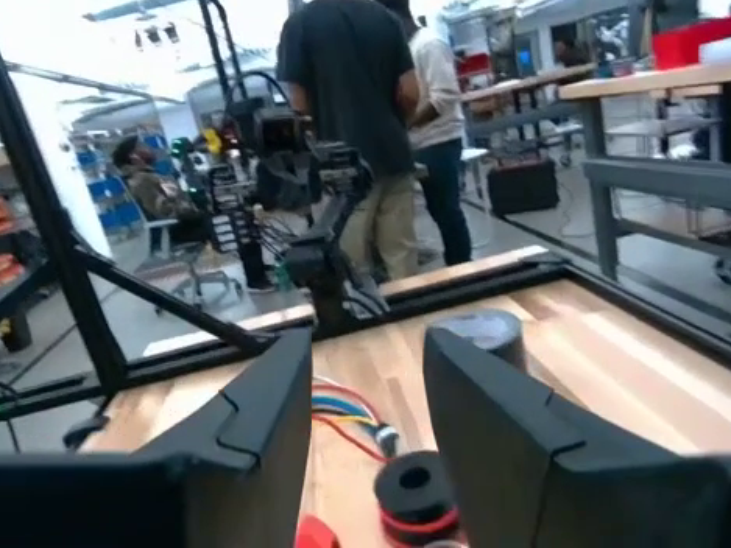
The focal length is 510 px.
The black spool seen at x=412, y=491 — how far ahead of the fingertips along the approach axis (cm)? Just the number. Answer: 20.3
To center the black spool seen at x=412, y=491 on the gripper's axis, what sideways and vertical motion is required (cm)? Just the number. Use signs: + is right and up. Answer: [+5.8, -24.4]
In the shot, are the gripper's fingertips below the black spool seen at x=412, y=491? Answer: no
